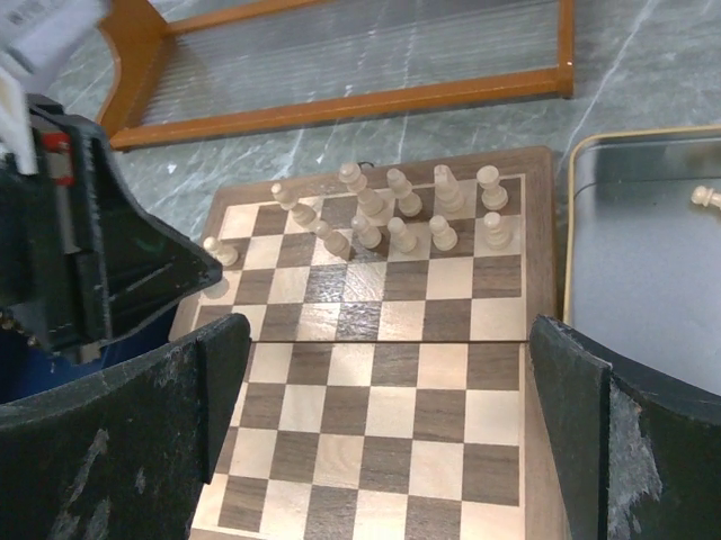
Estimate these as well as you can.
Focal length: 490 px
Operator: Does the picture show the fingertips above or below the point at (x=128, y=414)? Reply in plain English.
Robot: In the picture, the fingertips are above the point at (x=128, y=414).
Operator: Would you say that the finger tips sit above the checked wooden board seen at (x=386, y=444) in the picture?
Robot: Yes.
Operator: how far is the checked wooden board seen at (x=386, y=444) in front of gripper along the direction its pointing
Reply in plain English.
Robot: Projected onto the approach axis, the distance from the fingertips to the checked wooden board seen at (x=386, y=444) comes to 2.4 cm.
